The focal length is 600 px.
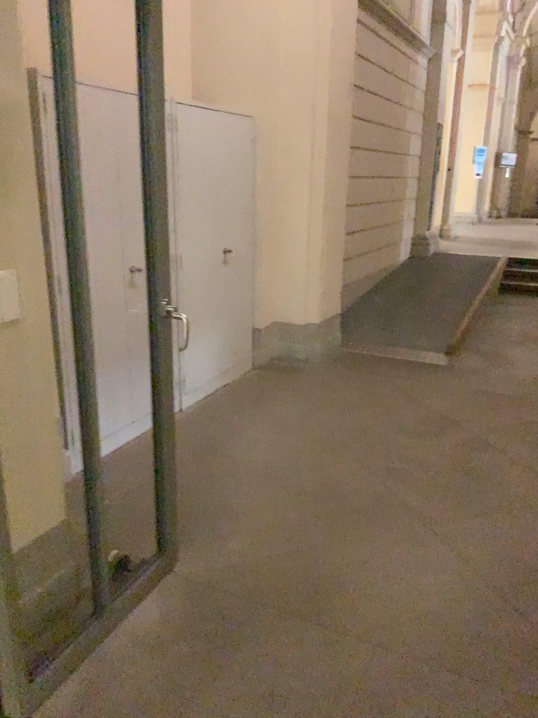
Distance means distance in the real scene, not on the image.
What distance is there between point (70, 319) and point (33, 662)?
108cm

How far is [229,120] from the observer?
4000mm

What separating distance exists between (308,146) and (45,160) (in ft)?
10.1

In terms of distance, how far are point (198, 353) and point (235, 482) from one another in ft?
4.06

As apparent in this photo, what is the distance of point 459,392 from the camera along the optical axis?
4348 millimetres

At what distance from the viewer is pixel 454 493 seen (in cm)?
294

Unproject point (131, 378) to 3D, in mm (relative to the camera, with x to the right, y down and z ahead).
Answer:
(-464, 73, 2012)

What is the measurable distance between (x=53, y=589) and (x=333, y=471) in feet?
5.13

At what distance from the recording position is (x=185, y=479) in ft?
9.94

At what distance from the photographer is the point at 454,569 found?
7.82 ft

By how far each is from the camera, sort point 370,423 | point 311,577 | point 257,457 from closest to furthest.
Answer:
1. point 311,577
2. point 257,457
3. point 370,423

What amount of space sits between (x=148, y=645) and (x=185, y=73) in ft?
12.6

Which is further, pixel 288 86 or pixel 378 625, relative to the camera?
pixel 288 86

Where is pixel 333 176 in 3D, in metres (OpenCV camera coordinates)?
(0.49, -1.39, 4.64)

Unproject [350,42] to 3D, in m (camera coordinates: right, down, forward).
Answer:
(0.60, -2.36, 4.51)

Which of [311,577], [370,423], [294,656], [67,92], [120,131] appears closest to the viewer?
[67,92]

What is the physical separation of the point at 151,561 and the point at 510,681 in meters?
1.28

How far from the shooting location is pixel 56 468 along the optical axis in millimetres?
1996

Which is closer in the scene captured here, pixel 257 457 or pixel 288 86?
pixel 257 457

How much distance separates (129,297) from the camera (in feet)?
6.35

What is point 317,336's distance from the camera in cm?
494

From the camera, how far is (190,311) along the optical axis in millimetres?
3822

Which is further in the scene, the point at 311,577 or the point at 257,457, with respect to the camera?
the point at 257,457
